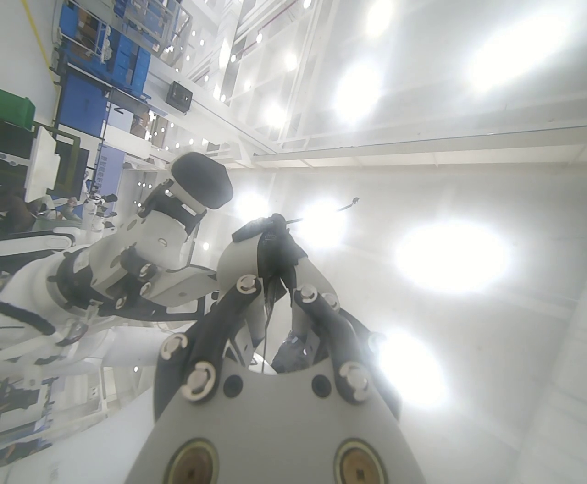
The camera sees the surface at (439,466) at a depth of 1.60 m.
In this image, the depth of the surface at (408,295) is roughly 2.03 m.
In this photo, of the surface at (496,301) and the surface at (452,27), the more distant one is the surface at (452,27).
